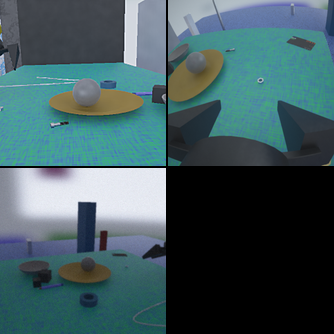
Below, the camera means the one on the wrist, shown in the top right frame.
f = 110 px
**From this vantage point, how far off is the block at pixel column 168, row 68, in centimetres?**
Roughly 36.4 centimetres.

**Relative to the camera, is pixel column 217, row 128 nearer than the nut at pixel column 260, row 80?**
Yes

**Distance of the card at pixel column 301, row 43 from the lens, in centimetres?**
Roughly 32.2 centimetres.

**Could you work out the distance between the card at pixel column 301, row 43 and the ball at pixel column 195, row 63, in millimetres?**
Roughly 323 millimetres in a straight line.

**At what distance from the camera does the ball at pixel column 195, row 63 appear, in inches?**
Depth: 11.0 inches.

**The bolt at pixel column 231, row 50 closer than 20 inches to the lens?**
Yes

